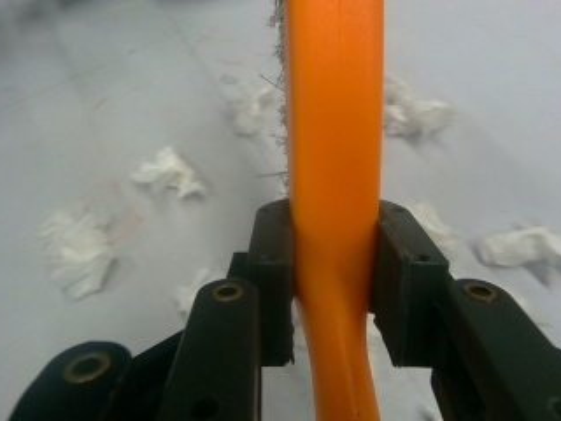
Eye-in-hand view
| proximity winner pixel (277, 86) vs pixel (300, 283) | pixel (300, 283) |
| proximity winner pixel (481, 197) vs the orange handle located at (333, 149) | orange handle located at (333, 149) |
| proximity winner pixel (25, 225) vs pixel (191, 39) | pixel (25, 225) |
